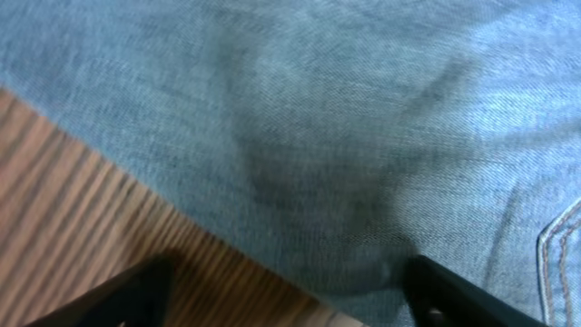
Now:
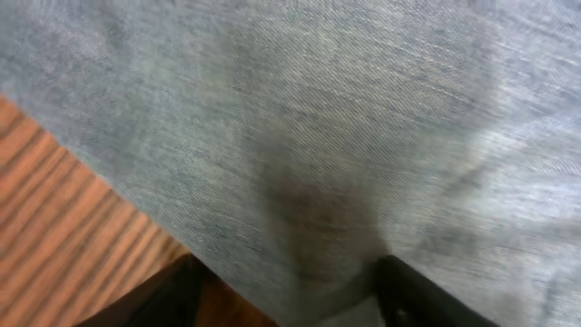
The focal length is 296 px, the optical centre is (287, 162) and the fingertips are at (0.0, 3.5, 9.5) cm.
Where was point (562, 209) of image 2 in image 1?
[524, 117]
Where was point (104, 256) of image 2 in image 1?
[59, 196]
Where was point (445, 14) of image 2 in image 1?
out of view
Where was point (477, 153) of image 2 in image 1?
[436, 62]
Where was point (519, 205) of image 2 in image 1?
[482, 117]
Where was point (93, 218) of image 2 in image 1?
[42, 158]
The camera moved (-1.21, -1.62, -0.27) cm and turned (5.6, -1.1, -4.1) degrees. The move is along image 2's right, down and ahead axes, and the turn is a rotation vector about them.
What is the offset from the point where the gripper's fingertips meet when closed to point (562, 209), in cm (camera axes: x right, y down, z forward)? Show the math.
Same point in image 1: (524, 117)
Lens distortion: small
Corrected for the turn = (524, 117) rotated by (-5.6, 1.1, 4.1) degrees = (533, 163)
Disparity in y = 163 - 209 = -46 px
Pixels from centre = 163 - 162 = 1 px
Depth = (focal length * move down - pixels from centre * move ahead) / disparity = (296 * (-1.62) - 1 * (-0.27)) / (-46) = (-479.52 - (-0.27)) / (-46) = -479.25 / (-46) = 10.4 cm
Right of the camera = (x - centre x) * depth / focal length = (562 - 287) * 10.4 / 296 = 9.7 cm
Down from the camera = (y - centre y) * depth / focal length = (209 - 162) * 10.4 / 296 = 1.7 cm
Offset = (right, down, depth) - fingertips = (9.7, 1.7, 10.4) - (0.0, 3.5, 9.5) = (9.7, -1.8, 0.9) cm
Between the fingers? no
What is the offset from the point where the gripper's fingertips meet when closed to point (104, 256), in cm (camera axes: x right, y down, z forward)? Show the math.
Same point in image 1: (59, 196)
Lens distortion: small
Corrected for the turn = (59, 196) rotated by (-5.6, 1.1, 4.1) degrees = (62, 209)
Disparity in y = 209 - 256 = -47 px
Pixels from centre = 209 - 162 = 47 px
Depth = (focal length * move down - pixels from centre * move ahead) / disparity = (296 * (-1.62) - 47 * (-0.27)) / (-47) = (-479.52 - (-12.69)) / (-47) = -466.83 / (-47) = 9.9 cm
Right of the camera = (x - centre x) * depth / focal length = (104 - 287) * 9.9 / 296 = -6.1 cm
Down from the camera = (y - centre y) * depth / focal length = (256 - 162) * 9.9 / 296 = 3.1 cm
Offset = (right, down, depth) - fingertips = (-6.1, 3.1, 9.9) - (0.0, 3.5, 9.5) = (-6.1, -0.4, 0.4) cm
Between the fingers? no
